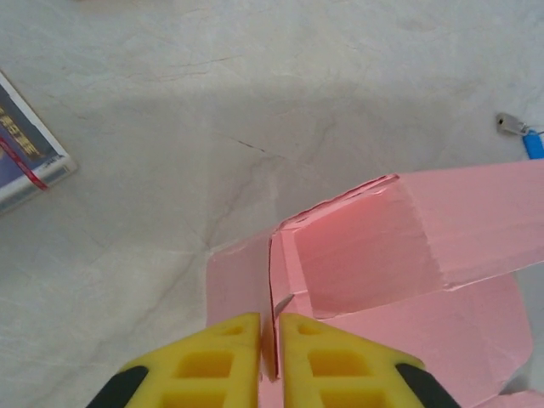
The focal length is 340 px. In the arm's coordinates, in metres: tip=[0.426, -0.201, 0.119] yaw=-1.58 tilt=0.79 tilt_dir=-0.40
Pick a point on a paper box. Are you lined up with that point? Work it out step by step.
Paper box: pixel (408, 238)
Going straight down, the gripper lands at: (206, 313)
Error right in the picture ≈ 0.042 m
Error up in the picture ≈ 0.026 m
Picture right, in the arm's axes = (cos(yaw), sin(yaw)) = (cos(-1.58), sin(-1.58)) = (-0.009, -1.000)
Picture up, in the arm's axes = (-sin(yaw), cos(yaw)) = (1.000, -0.009)
Move = error right × picture right + error up × picture up = 0.042 × (-0.009, -1.000) + 0.026 × (1.000, -0.009) = (0.026, -0.042) m
New position = tip + move = (0.426, -0.201) + (0.026, -0.042) = (0.452, -0.243) m
Distance to move = √(0.026² + (-0.042)²) = 0.049 m
Lined up (within 0.02 m)? 0.049 ≥ 0.02, so no
